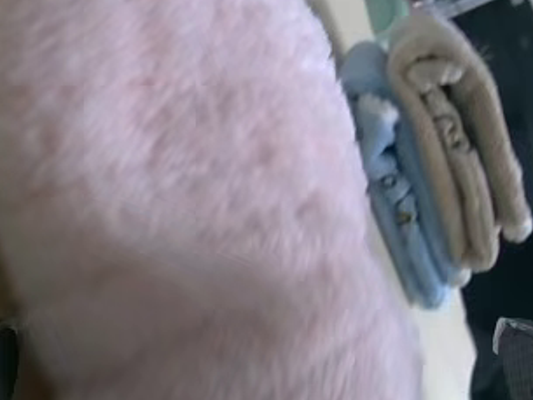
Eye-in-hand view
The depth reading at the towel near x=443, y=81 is 387 millimeters.
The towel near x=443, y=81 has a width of 53 millimeters.
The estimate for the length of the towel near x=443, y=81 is 145 millimeters.
